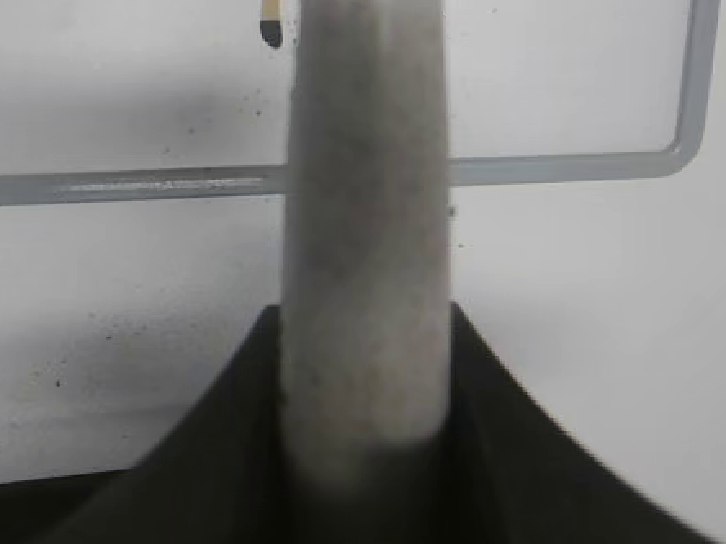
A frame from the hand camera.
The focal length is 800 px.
**Question:** Quick one: depth of the spot at <64, 129>?
(A) 8.0 in (B) 5.0 in (C) 3.2 in
**Answer:** A

**Question:** Would you say the spot at <690, 191> or the spot at <254, 443> is farther from the camera?
(A) the spot at <690, 191> (B) the spot at <254, 443>
**Answer:** A

**Question:** How far is the spot at <497, 206> from where the picture was taken?
(A) 9.0 in (B) 5.1 in
**Answer:** A

**Question:** Give me the range from the camera to the spot at <275, 254>.
(A) 6.4 in (B) 17.6 in (C) 12.6 in (D) 9.0 in
**Answer:** D

**Question:** How far does the camera sit from the spot at <41, 196>?
(A) 3.0 in (B) 4.9 in (C) 1.8 in (D) 8.3 in
**Answer:** D

**Question:** What distance is the spot at <72, 221> from the camera at?
(A) 14.5 in (B) 8.5 in (C) 5.0 in
**Answer:** B

**Question:** In the actual world, the spot at <64, 129> is how far from the spot at <41, 196>?
**Answer:** 0.8 in

